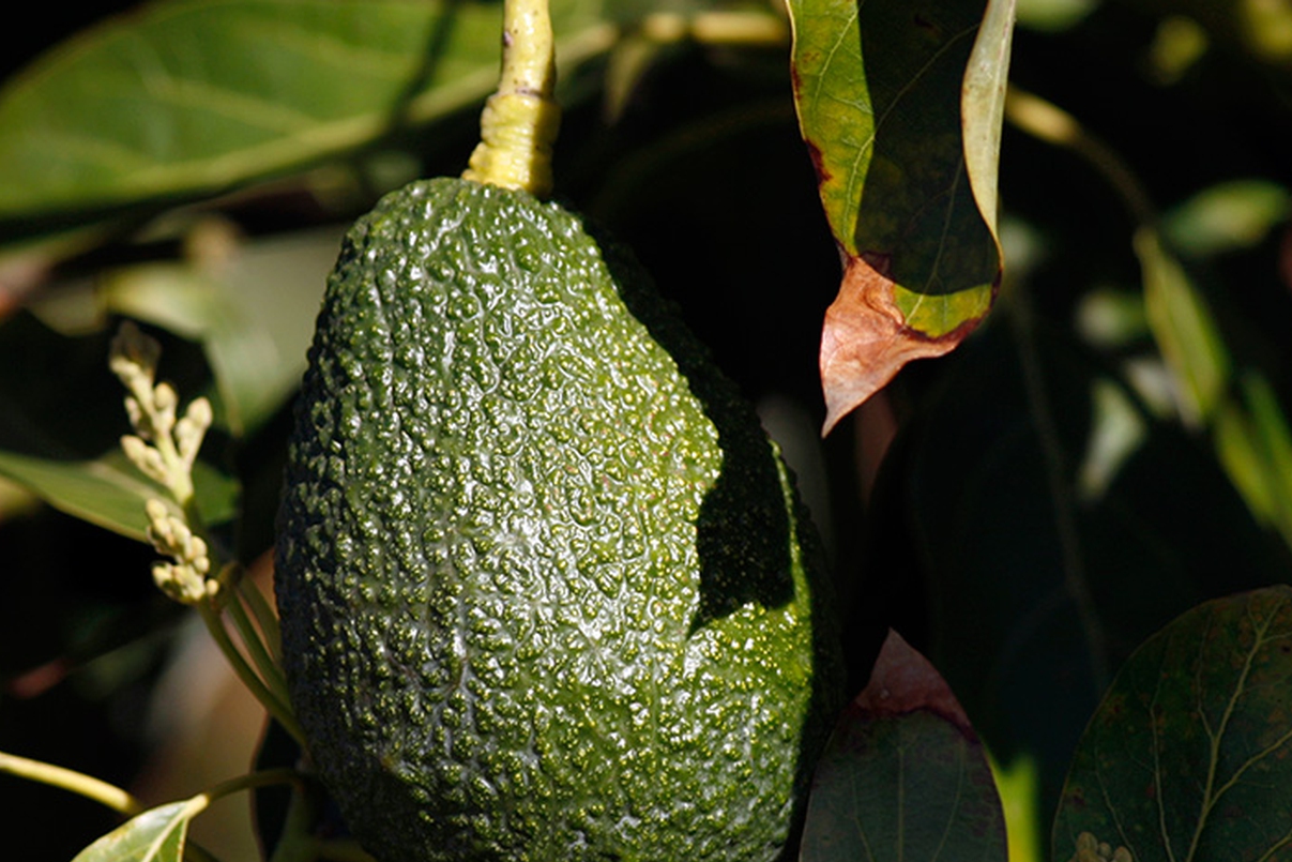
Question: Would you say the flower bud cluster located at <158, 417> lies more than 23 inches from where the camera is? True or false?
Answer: False.

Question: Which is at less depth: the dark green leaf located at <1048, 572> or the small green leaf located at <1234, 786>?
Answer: The small green leaf.

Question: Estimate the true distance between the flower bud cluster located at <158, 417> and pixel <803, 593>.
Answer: Approx. 3.5 inches.

